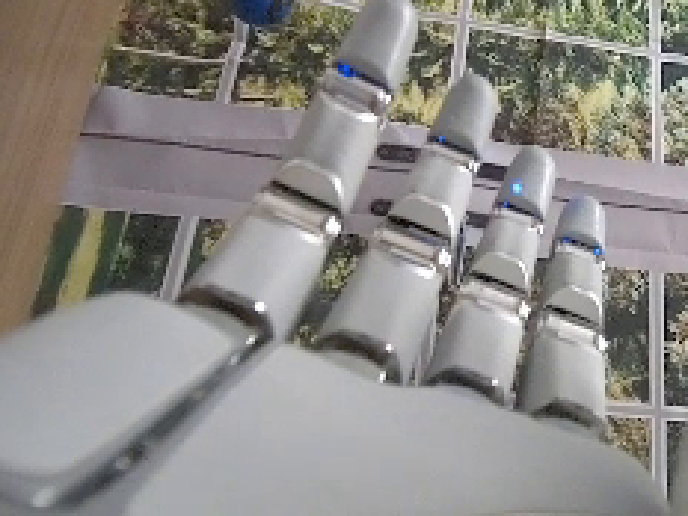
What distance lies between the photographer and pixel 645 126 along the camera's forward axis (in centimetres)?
58.1

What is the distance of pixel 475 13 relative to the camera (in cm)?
63.9

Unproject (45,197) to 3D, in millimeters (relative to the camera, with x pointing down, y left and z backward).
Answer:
(-44, 208, -591)

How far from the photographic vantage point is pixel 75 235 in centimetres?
61.0

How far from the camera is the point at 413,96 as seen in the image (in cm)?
61.4

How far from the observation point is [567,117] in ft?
1.948

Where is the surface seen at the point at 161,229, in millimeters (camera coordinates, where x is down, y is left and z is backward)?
(-22, 134, -605)

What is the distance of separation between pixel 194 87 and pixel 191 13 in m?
0.076

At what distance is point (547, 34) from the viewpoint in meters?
0.624

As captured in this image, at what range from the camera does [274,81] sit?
0.637m

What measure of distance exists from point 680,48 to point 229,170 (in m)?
0.443

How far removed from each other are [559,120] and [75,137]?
15.98 inches

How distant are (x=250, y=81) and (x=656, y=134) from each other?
377 mm

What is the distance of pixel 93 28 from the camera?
63.8 cm

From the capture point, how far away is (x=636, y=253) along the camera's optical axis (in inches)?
21.60

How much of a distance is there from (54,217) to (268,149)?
16.1 centimetres

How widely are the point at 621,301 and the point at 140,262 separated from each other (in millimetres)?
392

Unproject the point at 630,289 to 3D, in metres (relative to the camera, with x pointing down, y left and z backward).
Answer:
(0.027, -0.248, -0.541)
